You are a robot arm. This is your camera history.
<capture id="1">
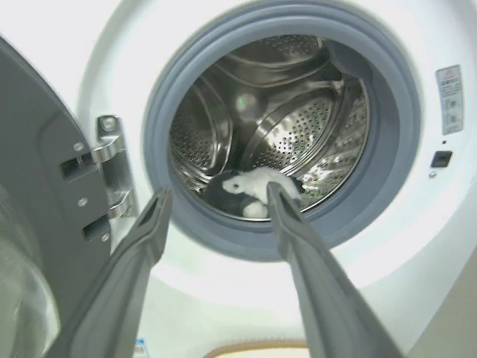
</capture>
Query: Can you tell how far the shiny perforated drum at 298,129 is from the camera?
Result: Around 65.8 centimetres.
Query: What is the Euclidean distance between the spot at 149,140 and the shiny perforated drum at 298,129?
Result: I get 46.7 centimetres.
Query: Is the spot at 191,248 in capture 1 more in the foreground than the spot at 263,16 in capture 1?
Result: no
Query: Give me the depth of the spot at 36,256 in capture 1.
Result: It's 19.7 centimetres away.
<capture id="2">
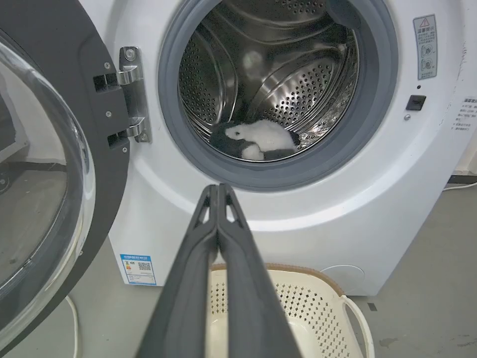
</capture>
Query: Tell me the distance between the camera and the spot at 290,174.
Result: 44.7 centimetres from the camera.
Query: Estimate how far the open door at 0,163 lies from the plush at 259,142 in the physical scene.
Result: Around 45.7 centimetres, point to point.
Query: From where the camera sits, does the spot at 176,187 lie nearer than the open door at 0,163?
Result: no
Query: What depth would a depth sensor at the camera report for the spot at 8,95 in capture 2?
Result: I'd estimate 16.7 centimetres.
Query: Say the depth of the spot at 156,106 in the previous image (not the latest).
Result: Approximately 26.3 centimetres.
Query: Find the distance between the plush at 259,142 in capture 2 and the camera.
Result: The camera is 56.6 centimetres from the plush at 259,142 in capture 2.
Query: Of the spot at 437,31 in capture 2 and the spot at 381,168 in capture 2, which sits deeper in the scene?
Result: Probably the spot at 381,168 in capture 2.
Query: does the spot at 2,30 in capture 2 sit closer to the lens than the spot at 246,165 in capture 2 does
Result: yes
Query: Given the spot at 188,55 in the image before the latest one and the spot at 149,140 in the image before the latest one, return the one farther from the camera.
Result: It would be the spot at 149,140 in the image before the latest one.
